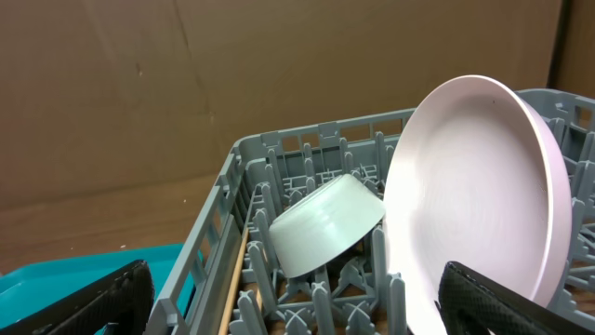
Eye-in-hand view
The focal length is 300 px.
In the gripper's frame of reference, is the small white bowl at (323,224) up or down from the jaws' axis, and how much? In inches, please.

It's 2.7 in down.

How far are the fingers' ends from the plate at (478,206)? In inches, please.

About 6.8 in straight-line.

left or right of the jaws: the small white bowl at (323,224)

Easy: right.

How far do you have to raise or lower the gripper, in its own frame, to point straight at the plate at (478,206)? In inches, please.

Move 1.6 in down.

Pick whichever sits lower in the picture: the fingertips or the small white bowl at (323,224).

The fingertips are lower in the picture.

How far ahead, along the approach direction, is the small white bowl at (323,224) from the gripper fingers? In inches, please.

5.0 in along the approach axis.

